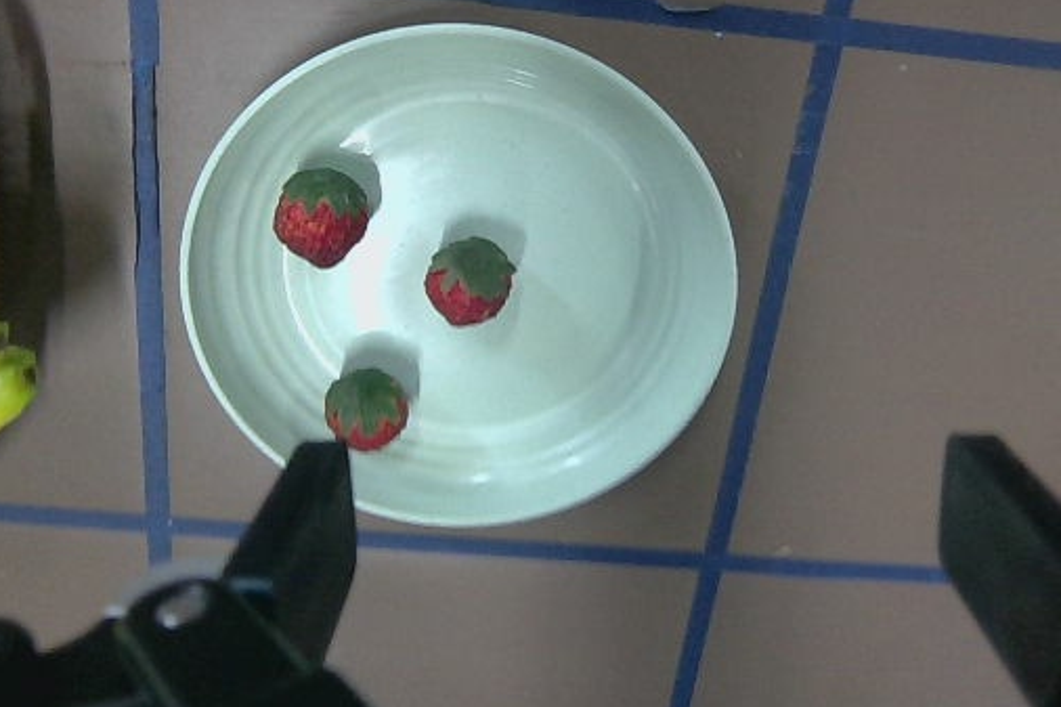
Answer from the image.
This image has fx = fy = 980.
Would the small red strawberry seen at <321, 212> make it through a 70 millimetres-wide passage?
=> Yes
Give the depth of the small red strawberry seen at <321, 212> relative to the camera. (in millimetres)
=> Roughly 329 millimetres.
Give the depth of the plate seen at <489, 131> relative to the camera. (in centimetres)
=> 34.6 centimetres, roughly.
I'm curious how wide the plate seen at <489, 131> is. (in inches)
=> roughly 7.7 inches
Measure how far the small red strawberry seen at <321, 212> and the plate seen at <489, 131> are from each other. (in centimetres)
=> They're about 6.4 centimetres apart.
